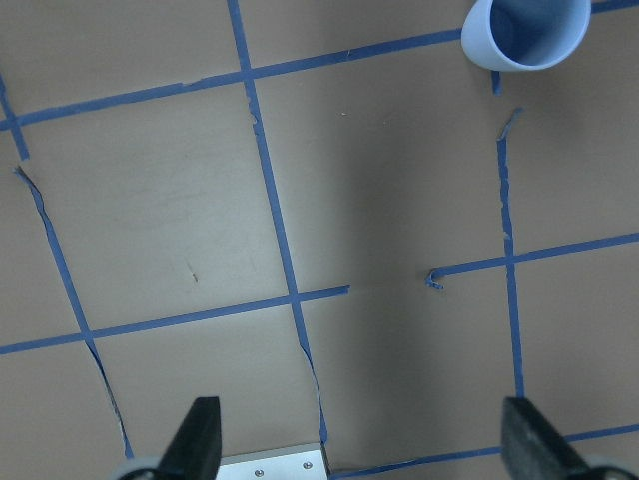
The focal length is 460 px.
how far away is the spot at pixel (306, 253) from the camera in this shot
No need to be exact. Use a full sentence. Looking through the camera, the spot at pixel (306, 253) is about 510 millimetres away.
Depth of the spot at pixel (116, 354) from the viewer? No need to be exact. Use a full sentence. The distance between the lens and the spot at pixel (116, 354) is 528 millimetres.
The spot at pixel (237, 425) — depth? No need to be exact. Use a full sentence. The spot at pixel (237, 425) lies at roughly 545 millimetres from the camera.
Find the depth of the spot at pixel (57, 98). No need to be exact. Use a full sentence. The scene depth at the spot at pixel (57, 98) is 478 millimetres.
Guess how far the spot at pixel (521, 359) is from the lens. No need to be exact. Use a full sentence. The spot at pixel (521, 359) sits 534 millimetres from the camera.
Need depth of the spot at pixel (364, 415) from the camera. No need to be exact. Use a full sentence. The spot at pixel (364, 415) sits 544 millimetres from the camera.
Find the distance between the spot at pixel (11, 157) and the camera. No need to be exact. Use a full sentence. Measured from the camera, the spot at pixel (11, 157) is 488 millimetres away.
